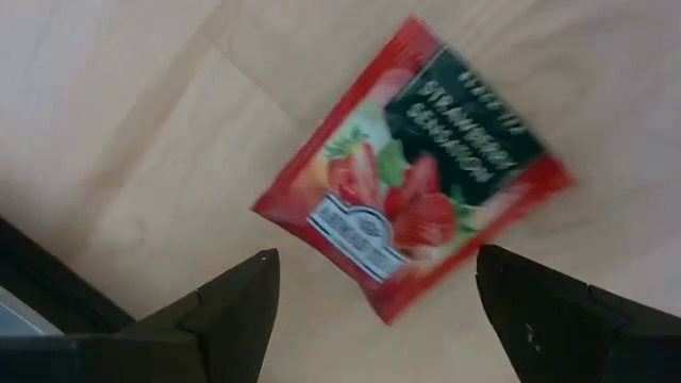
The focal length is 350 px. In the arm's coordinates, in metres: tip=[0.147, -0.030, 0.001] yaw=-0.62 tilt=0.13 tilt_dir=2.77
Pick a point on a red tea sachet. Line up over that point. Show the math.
Red tea sachet: pixel (410, 182)
Spot straight below the gripper: (376, 242)
Error right in the picture ≈ 0.010 m
Error up in the picture ≈ 0.022 m
Picture right, in the arm's axes = (cos(yaw), sin(yaw)) = (cos(-0.62), sin(-0.62)) = (0.814, -0.581)
Picture up, in the arm's axes = (-sin(yaw), cos(yaw)) = (0.581, 0.814)
Move = error right × picture right + error up × picture up = 0.010 × (0.814, -0.581) + 0.022 × (0.581, 0.814) = (0.021, 0.012) m
Target = tip + move = (0.147, -0.030) + (0.021, 0.012) = (0.168, -0.018) m
Length of the move = √(0.021² + 0.012²) = 0.024 m
Lined up already (within 0.02 m)? 0.024 ≥ 0.02, so no
